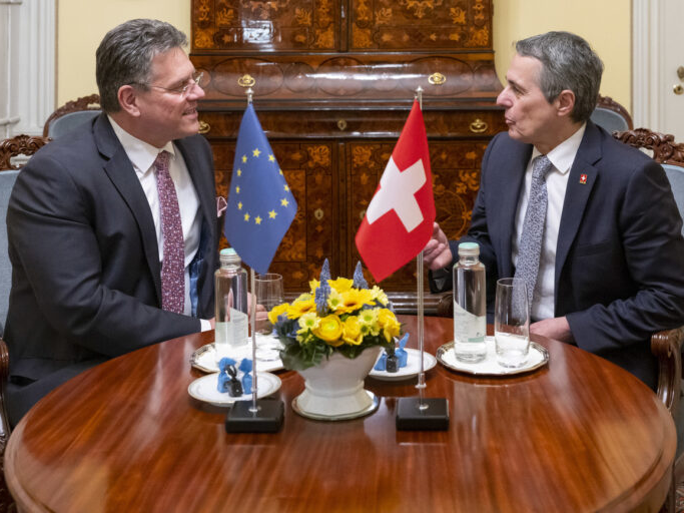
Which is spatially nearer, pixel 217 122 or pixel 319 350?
pixel 319 350

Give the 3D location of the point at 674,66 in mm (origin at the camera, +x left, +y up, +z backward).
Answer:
(-1866, 1065, -4837)

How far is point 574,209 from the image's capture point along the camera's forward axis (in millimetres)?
2093

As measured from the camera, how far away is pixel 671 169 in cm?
239

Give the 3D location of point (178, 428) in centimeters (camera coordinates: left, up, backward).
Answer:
(25, -26, -131)

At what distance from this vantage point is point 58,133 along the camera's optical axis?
11.0 feet

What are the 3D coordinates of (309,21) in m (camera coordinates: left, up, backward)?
(0.16, 1.18, -4.31)

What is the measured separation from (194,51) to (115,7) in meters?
0.69

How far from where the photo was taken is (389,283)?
425cm

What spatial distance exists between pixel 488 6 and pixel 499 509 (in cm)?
364

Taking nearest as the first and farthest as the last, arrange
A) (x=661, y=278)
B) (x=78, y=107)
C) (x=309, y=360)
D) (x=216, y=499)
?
1. (x=216, y=499)
2. (x=309, y=360)
3. (x=661, y=278)
4. (x=78, y=107)

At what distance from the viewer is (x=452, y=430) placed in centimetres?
130

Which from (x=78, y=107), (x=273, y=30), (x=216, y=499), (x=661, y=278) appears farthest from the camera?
(x=273, y=30)

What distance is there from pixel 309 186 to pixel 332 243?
0.30 meters

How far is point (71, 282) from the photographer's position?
1.87 metres

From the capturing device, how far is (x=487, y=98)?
4.06 metres

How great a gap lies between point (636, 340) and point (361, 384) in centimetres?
88

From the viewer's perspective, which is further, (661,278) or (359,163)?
(359,163)

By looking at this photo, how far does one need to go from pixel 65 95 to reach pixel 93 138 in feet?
9.32

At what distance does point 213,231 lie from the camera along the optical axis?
2315 millimetres

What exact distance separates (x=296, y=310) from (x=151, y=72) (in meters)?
1.11

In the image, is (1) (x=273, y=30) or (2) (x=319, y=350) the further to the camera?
(1) (x=273, y=30)

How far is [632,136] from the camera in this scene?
2581mm
